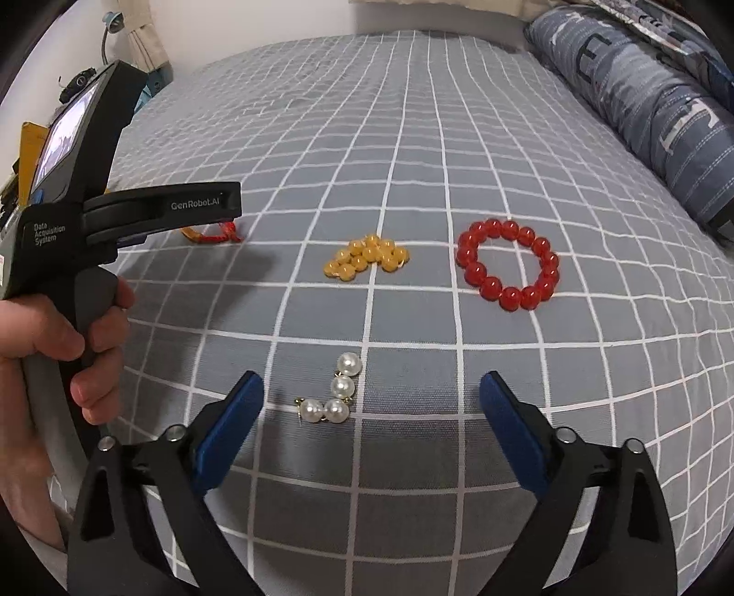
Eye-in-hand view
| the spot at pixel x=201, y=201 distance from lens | 12 centimeters |
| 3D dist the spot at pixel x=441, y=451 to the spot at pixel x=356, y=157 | 26 centimeters |
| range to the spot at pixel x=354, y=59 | 54 centimeters |
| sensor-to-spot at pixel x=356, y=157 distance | 25 centimeters |
